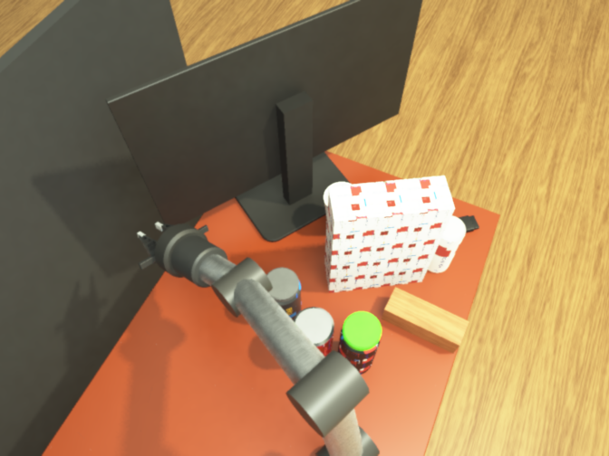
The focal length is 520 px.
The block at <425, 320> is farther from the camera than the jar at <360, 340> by 12.3 cm.
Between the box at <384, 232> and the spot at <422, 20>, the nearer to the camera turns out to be the box at <384, 232>.
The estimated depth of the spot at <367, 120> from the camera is 103.3 cm.
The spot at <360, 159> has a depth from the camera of 215.2 cm.
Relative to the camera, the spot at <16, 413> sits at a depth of 104.8 cm.
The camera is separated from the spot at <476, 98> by 232.5 cm.
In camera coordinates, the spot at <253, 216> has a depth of 104.9 cm.
